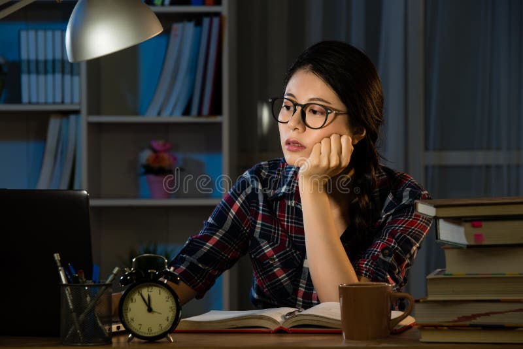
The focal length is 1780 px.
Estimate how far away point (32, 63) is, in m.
5.782
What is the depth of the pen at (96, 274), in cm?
306.4
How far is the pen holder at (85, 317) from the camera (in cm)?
291.5
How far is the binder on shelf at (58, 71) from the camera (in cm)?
576.6
